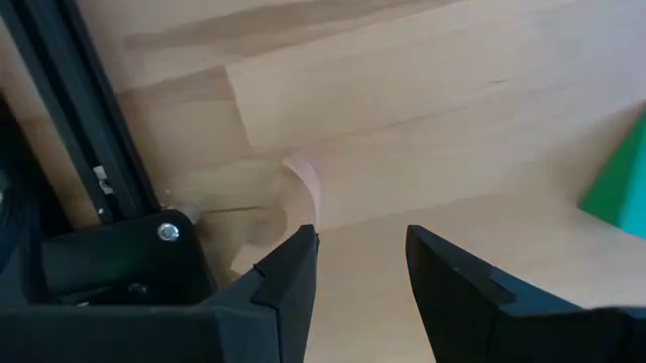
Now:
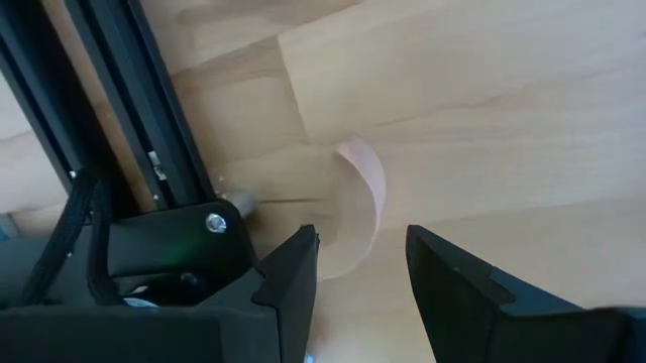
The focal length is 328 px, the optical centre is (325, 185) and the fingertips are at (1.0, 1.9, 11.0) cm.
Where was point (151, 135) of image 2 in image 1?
[99, 150]
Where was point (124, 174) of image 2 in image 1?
[55, 193]
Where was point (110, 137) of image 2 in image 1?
[41, 154]
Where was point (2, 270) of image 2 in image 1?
out of view
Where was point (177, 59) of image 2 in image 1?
[122, 80]
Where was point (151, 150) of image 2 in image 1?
[98, 165]
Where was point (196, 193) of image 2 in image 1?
[142, 205]
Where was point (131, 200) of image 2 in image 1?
[63, 218]
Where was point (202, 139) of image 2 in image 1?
[146, 155]
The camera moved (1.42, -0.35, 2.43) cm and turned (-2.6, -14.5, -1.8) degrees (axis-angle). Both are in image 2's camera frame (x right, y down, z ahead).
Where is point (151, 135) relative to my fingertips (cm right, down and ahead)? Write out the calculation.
In image 1: (99, 150)
Lens distortion: small
Corrected for the turn = (99, 150) rotated by (2.6, 14.5, 1.8) degrees = (206, 135)
Disparity in x = 206 - 151 = 55 px
Pixels from centre = 206 - 325 = -119 px
Depth = (focal length * move right - pixels from centre * move ahead) / disparity = (328 * 1.42 - (-119) * 2.43) / 55 = (465.76 - (-289.17)) / 55 = 754.93 / 55 = 13.7 cm
Right of the camera = (x - centre x) * depth / focal length = (151 - 325) * 13.7 / 328 = -7.3 cm
Down from the camera = (y - centre y) * depth / focal length = (135 - 185) * 13.7 / 328 = -2.1 cm
From the fingertips = (right, down, depth) - fingertips = (-7.3, -2.1, 13.7) - (1.0, 1.9, 11.0) = (-8.3, -4.0, 2.7) cm
Would the fingertips close on that exact spot? no
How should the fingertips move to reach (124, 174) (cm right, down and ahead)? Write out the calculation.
In image 1: (55, 193)
Lens distortion: small
Corrected for the turn = (55, 193) rotated by (2.6, 14.5, 1.8) degrees = (172, 172)
Disparity in x = 172 - 124 = 48 px
Pixels from centre = 172 - 325 = -153 px
Depth = (focal length * move right - pixels from centre * move ahead) / disparity = (328 * 1.42 - (-153) * 2.43) / 48 = (465.76 - (-371.79)) / 48 = 837.55 / 48 = 17.4 cm
Right of the camera: about -10.8 cm
Down from the camera: about -0.6 cm
From the fingertips = (right, down, depth) - fingertips = (-10.8, -0.6, 17.4) - (1.0, 1.9, 11.0) = (-11.8, -2.5, 6.4) cm
Would the fingertips close on that exact spot? no
